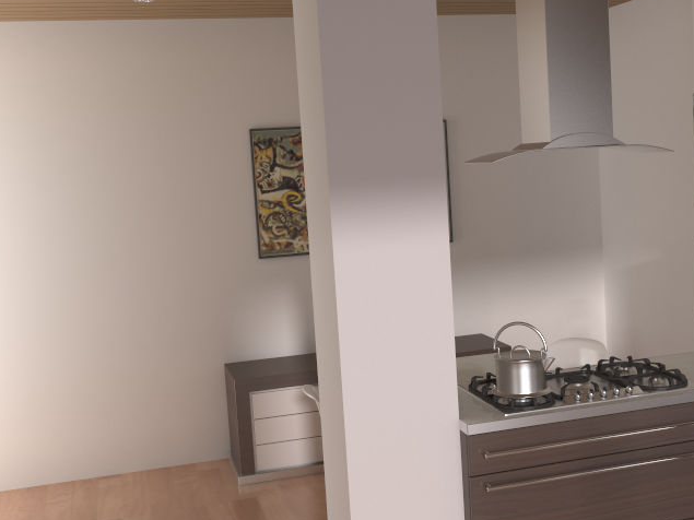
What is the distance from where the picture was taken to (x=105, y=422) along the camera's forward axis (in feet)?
19.5

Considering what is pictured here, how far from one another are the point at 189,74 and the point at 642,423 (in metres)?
3.60

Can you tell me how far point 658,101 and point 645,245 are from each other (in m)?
0.92

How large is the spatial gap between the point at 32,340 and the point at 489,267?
2.88 meters

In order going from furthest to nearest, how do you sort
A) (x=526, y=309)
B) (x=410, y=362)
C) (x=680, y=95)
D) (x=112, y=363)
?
(x=526, y=309), (x=112, y=363), (x=680, y=95), (x=410, y=362)

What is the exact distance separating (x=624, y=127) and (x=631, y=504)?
337 cm

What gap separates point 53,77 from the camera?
18.7 ft

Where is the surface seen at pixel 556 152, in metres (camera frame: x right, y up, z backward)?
(1.42, 0.73, -6.47)

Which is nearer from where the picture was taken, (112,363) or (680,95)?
(680,95)

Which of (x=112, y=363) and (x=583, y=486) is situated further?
(x=112, y=363)

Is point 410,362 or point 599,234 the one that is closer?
point 410,362

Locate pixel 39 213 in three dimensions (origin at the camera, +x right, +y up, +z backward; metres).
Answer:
(-1.77, 0.27, -5.75)

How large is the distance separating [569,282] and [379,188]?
12.2ft

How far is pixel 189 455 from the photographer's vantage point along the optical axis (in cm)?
607

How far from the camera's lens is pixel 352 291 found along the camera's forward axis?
318 centimetres

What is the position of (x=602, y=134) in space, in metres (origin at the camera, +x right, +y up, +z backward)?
(0.92, 0.45, -3.41)

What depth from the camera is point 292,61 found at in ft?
19.7

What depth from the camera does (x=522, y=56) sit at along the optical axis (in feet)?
11.6

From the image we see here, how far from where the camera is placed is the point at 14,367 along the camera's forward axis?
5.79m

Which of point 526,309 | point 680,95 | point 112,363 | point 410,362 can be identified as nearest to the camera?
point 410,362

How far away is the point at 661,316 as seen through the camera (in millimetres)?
5947

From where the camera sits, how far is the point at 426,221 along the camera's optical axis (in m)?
3.22

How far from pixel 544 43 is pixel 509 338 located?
11.3 feet
